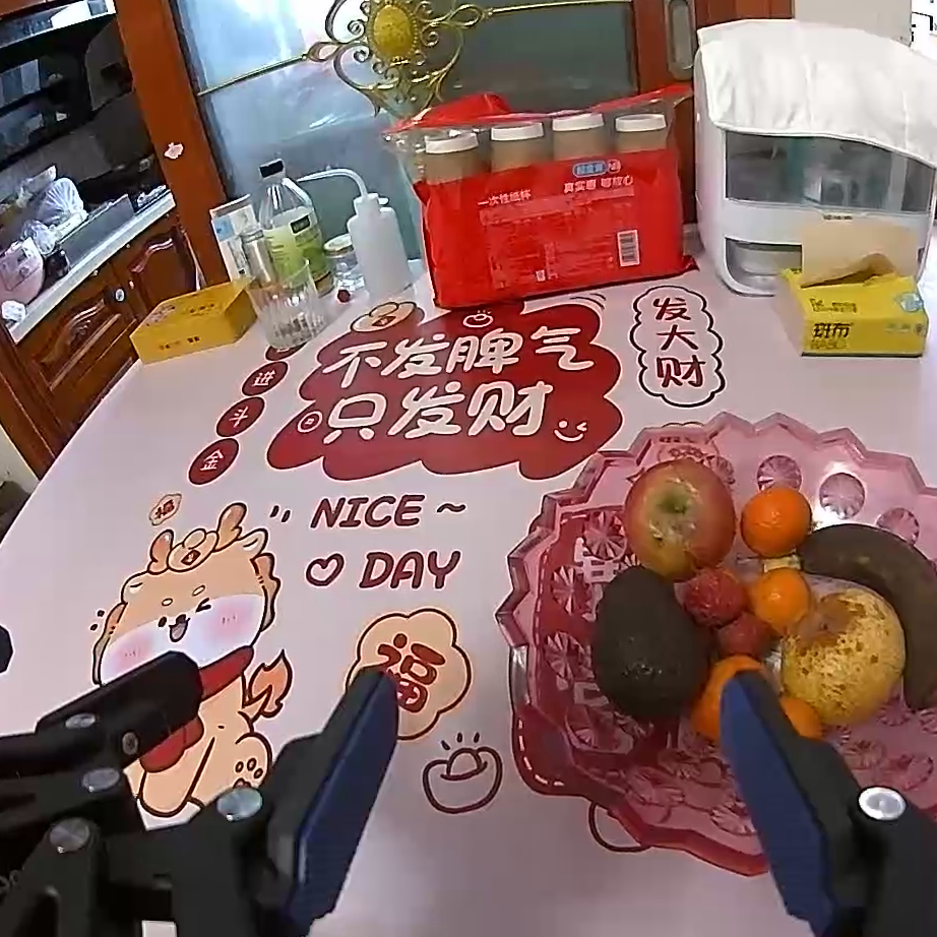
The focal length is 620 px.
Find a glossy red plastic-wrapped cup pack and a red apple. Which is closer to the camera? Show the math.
Glossy red plastic-wrapped cup pack: at (557, 233), depth ≈ 60.3 cm
Red apple: at (679, 512), depth ≈ 32.4 cm
Compare the depths: 32.4 < 60.3
Closer to the camera: red apple
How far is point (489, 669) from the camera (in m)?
0.36
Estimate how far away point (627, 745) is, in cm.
28.4
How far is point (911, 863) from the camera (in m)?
0.06
